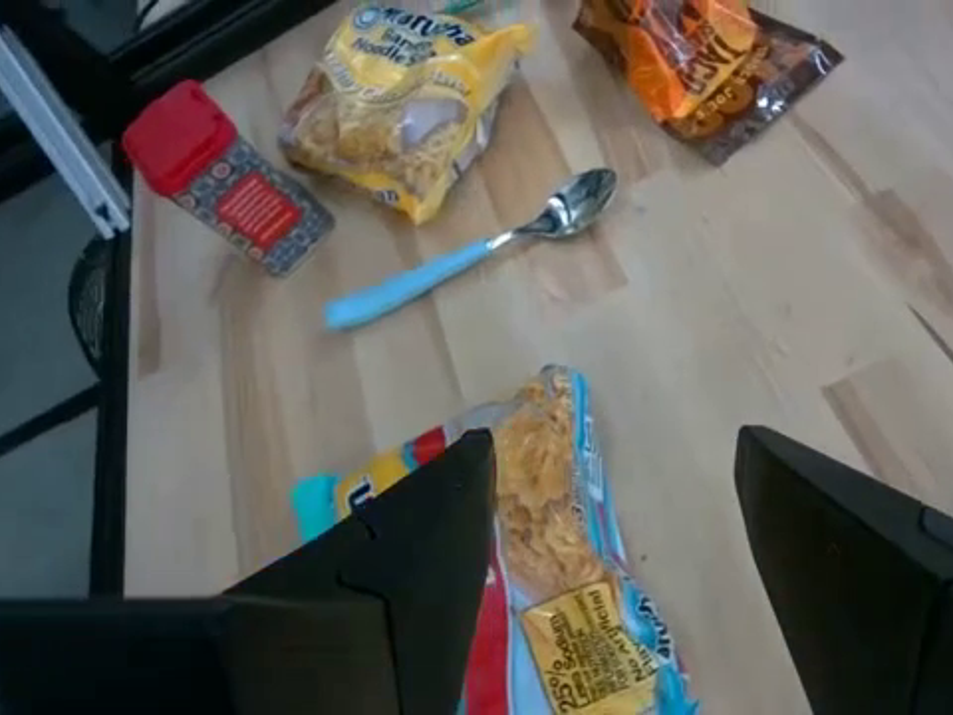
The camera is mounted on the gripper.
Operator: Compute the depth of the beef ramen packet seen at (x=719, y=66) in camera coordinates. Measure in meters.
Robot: It's roughly 0.304 m from the lens.
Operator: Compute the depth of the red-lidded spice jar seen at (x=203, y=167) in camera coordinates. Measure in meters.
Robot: It's roughly 0.292 m from the lens.
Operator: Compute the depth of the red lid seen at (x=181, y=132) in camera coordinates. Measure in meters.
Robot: It's roughly 0.297 m from the lens.
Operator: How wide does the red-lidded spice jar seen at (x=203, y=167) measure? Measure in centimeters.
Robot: I'd put it at 4.1 cm.
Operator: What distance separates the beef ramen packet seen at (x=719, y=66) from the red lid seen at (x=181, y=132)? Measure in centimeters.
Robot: Around 25.3 cm.
